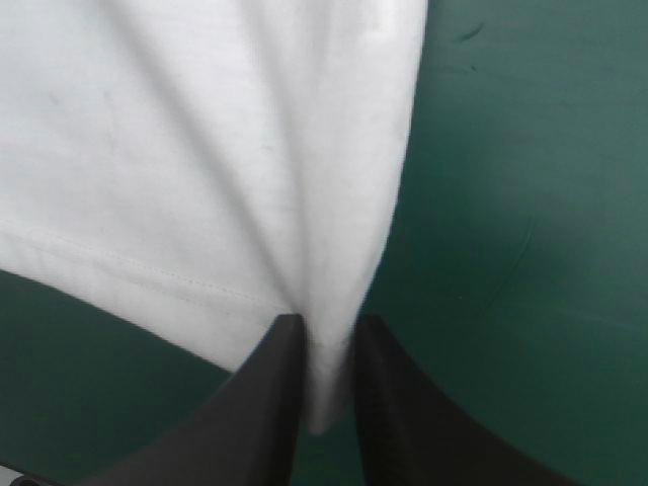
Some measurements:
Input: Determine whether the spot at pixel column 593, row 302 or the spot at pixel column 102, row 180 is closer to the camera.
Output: spot at pixel column 593, row 302
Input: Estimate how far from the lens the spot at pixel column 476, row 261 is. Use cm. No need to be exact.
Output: 16
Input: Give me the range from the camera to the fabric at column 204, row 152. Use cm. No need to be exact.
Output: 17
